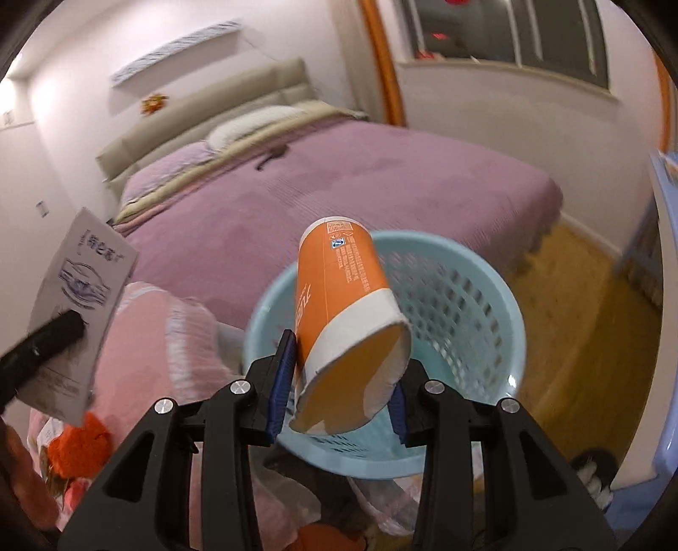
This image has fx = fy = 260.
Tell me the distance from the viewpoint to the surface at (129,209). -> 115.2 cm.
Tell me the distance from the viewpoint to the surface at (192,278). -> 66.1 cm.
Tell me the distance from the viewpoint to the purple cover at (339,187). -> 82.8 cm.
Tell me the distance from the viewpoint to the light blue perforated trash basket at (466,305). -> 28.3 cm.
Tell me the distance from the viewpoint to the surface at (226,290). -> 58.8 cm.
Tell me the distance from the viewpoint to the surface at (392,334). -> 8.2 cm.
